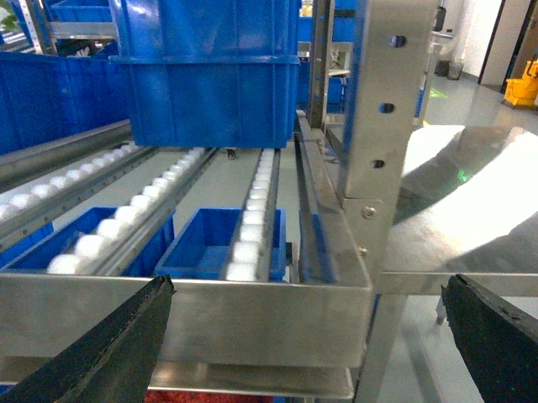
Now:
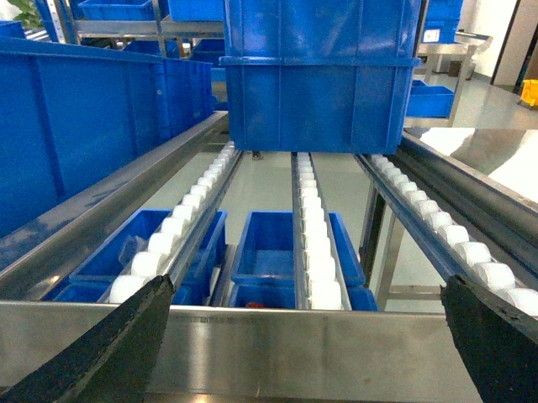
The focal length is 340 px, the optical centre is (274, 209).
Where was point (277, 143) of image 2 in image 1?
[172, 138]
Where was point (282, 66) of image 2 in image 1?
[168, 65]
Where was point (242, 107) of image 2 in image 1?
[136, 105]
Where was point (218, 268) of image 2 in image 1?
hidden
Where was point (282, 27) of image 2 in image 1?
[164, 27]
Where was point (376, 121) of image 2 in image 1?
[262, 116]
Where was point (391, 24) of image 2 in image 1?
[264, 23]
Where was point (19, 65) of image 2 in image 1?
out of view
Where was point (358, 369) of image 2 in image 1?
[43, 325]
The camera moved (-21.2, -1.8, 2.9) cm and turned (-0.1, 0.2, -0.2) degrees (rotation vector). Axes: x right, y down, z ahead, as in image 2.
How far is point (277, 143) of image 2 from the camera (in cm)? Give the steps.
In image 1: (172, 138)
Lens distortion: small
With the camera's turn undone = (172, 138) rotated by (0.1, -0.2, 0.2) degrees = (171, 137)
Disparity in x = 171 - 277 = -106 px
Pixels from centre = 171 - 274 = -103 px
Depth = (focal length × move right - pixels from centre × move ahead) / disparity = (340 × (-21.2) - (-103) × 2.9) / (-106) = (-7208 - (-298.7)) / (-106) = -6909.3 / (-106) = 65.2 cm
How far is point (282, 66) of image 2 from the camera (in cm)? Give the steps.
In image 1: (168, 65)
Lens distortion: small
With the camera's turn undone = (168, 65) rotated by (0.1, -0.2, 0.2) degrees = (167, 64)
Disparity in x = 167 - 282 = -115 px
Pixels from centre = 167 - 274 = -107 px
Depth = (focal length × move right - pixels from centre × move ahead) / disparity = (340 × (-21.2) - (-107) × 2.9) / (-115) = (-7208 - (-310.3)) / (-115) = -6897.7 / (-115) = 60.0 cm
